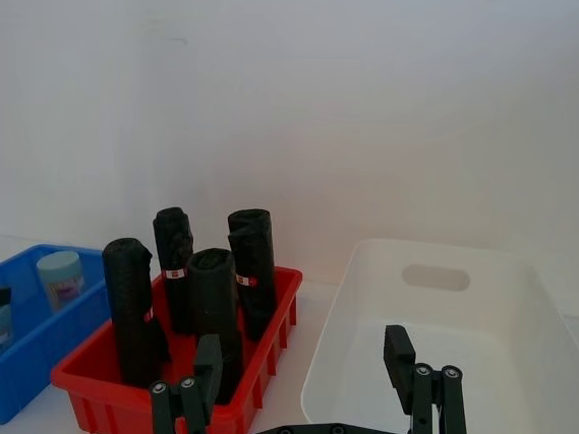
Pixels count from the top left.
Comparing the point at (55, 165) and the point at (103, 2), the smaller distance from the camera belongs to the point at (103, 2).
Straight-line distance, the point at (381, 411) to the point at (55, 165): 640 millimetres.
The camera is separated from the point at (460, 181) by 508 millimetres.
In the real scene, the point at (460, 181) and the point at (195, 261) are separated by 349 millimetres, point to point.
The point at (199, 306) lies at roughly 347 millimetres from the camera.
The point at (381, 411) sits 391 millimetres from the camera.
The distance from the camera to the point at (183, 151) minus the distance to the point at (195, 261) comes out to 259 millimetres.
